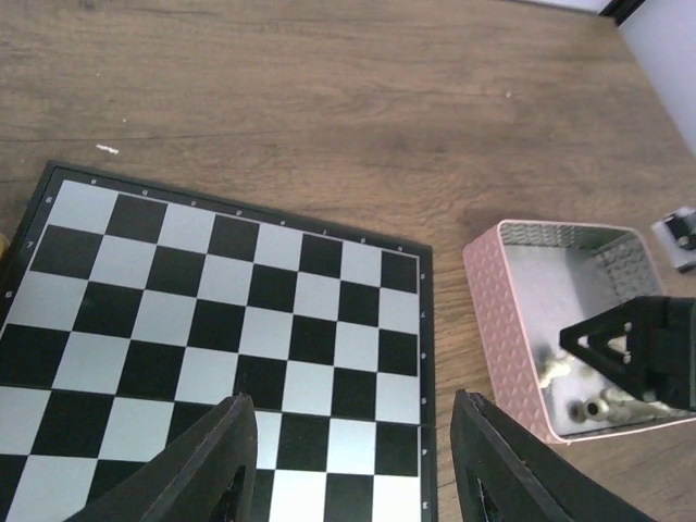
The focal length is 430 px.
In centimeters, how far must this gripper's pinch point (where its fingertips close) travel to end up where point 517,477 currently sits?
4.2

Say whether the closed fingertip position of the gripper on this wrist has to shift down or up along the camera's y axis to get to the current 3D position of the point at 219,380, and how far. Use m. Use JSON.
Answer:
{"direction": "down", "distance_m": 0.035}

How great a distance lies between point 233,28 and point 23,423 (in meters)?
0.356

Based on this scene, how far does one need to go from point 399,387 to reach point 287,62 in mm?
310

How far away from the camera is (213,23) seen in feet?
1.276

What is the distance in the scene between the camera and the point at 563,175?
1.561 ft

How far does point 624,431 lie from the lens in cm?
30.6

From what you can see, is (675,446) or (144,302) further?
(675,446)

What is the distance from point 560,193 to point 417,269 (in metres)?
0.229

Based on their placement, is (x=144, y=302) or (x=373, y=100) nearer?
(x=144, y=302)

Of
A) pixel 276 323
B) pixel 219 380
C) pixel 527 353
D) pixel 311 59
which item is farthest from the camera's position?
pixel 311 59

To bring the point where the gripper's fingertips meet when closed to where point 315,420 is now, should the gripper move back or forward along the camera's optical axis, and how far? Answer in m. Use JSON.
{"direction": "forward", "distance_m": 0.173}

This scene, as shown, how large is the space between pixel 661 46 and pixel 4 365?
2.940 feet

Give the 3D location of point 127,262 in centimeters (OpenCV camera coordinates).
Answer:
(-14.1, -0.1, 26.6)

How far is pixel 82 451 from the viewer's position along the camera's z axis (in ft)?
0.725

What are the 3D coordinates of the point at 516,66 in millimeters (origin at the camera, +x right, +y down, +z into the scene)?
(204, -247, 528)

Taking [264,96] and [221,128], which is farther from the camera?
[264,96]

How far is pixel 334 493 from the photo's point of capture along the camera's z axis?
25.5 centimetres

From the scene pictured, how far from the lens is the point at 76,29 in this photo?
337mm

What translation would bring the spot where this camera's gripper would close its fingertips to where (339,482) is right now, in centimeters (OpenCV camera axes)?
(-0.8, 9.8, 16.3)

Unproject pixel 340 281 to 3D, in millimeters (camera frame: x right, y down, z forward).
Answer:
(-8, 12, 312)

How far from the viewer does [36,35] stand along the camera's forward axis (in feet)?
1.063

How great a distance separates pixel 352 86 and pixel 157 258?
0.844 ft

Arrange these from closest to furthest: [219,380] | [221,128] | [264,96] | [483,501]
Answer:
[483,501] → [219,380] → [221,128] → [264,96]

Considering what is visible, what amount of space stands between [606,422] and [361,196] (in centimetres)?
28.4

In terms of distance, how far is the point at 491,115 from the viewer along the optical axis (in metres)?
0.473

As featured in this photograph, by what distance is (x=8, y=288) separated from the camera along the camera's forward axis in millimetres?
238
